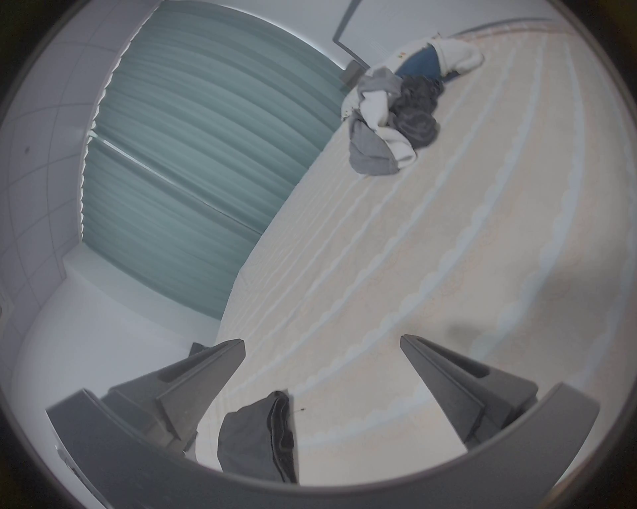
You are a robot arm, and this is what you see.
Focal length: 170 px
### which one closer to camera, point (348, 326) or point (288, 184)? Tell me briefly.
point (348, 326)

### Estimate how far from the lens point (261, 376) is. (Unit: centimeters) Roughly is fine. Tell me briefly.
About 31 centimetres from the camera.

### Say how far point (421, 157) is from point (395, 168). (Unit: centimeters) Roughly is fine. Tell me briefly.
My estimate is 5 centimetres.

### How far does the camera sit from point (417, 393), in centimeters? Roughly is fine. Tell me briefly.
Estimated at 11 centimetres.

